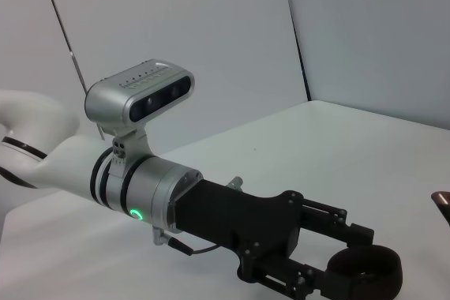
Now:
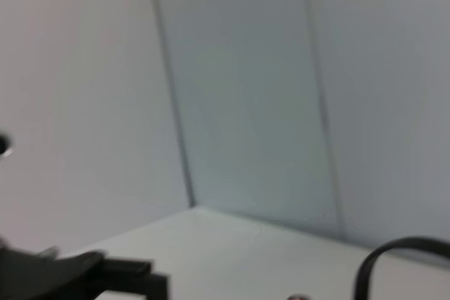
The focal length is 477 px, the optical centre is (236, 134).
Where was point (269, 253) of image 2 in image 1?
[398, 148]
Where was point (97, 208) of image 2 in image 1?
[220, 100]
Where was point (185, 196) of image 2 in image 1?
[305, 89]
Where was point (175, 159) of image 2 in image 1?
[295, 50]
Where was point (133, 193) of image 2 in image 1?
[254, 86]
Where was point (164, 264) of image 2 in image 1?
[288, 155]
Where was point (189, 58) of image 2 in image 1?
out of view
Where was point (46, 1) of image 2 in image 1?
out of view
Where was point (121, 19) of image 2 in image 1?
out of view
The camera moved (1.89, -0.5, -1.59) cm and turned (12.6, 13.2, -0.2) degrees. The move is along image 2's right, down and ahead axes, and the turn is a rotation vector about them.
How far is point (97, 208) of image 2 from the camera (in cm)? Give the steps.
In image 1: (220, 100)
Lens distortion: small
Without the rotation = (220, 100) rotated by (-12.6, -13.2, 0.2) degrees = (106, 206)
Disparity in x = 106 - 97 = 9 px, too small to triangulate
Estimated depth ~ 86.6 cm
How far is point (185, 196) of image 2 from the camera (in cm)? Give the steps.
In image 1: (305, 89)
Lens distortion: small
Without the rotation = (305, 89) rotated by (-12.6, -13.2, 0.2) degrees = (194, 195)
Disparity in x = 194 - 185 = 9 px, too small to triangulate
Estimated depth ~ 97.1 cm
